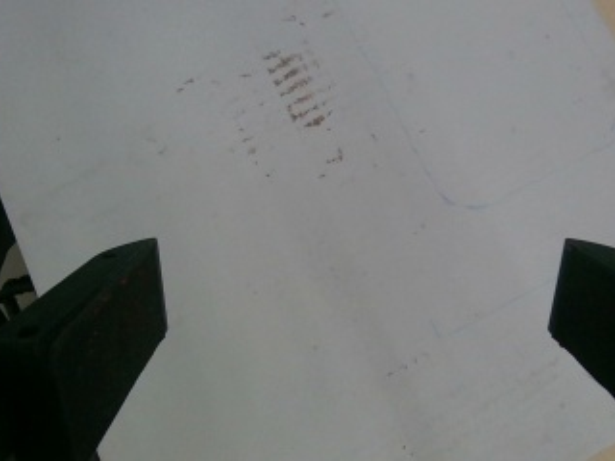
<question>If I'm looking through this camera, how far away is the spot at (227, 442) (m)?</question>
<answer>That's 0.290 m.</answer>
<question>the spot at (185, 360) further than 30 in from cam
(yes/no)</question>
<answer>No.</answer>
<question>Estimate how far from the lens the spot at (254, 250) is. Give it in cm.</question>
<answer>About 31.1 cm.</answer>
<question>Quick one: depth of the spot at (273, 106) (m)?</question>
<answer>Roughly 0.329 m.</answer>
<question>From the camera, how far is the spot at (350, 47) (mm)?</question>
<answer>Somewhere near 339 mm.</answer>
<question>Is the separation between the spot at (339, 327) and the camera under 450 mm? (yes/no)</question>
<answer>Yes.</answer>
